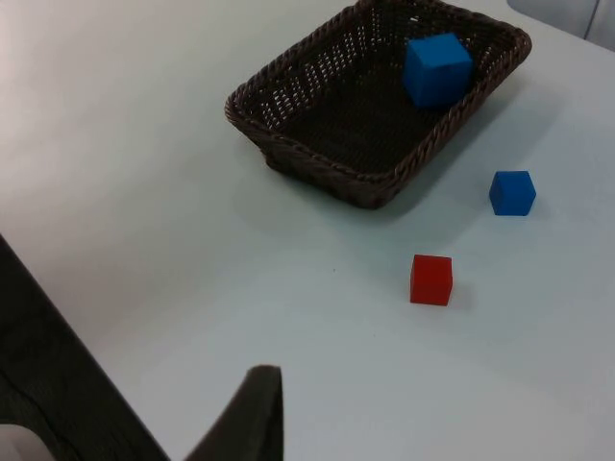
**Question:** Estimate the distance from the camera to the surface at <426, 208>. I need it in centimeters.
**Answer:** 54.1 centimeters

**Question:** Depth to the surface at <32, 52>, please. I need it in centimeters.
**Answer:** 73.4 centimeters

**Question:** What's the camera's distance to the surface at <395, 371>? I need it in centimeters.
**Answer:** 43.1 centimeters

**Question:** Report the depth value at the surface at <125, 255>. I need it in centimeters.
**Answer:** 51.2 centimeters

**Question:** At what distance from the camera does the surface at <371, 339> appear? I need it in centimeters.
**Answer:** 45.0 centimeters

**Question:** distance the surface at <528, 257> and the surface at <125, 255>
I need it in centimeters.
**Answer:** 34.6 centimeters

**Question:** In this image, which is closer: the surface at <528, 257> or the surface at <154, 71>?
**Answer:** The surface at <528, 257>

